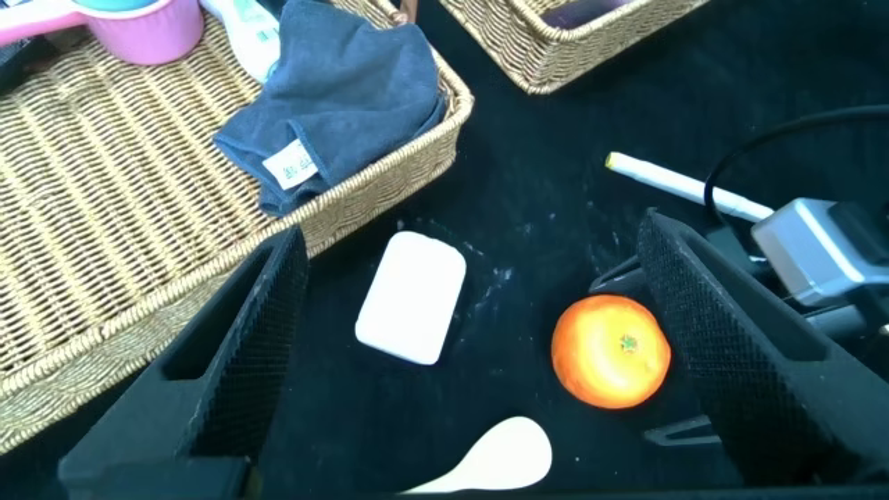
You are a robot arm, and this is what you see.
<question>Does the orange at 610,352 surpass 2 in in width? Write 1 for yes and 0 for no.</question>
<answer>1</answer>
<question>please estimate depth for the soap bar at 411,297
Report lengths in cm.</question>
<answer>around 30.6 cm</answer>
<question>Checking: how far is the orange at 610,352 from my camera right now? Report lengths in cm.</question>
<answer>around 28.0 cm</answer>
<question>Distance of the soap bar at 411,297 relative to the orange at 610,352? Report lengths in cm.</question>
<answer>around 13.2 cm</answer>
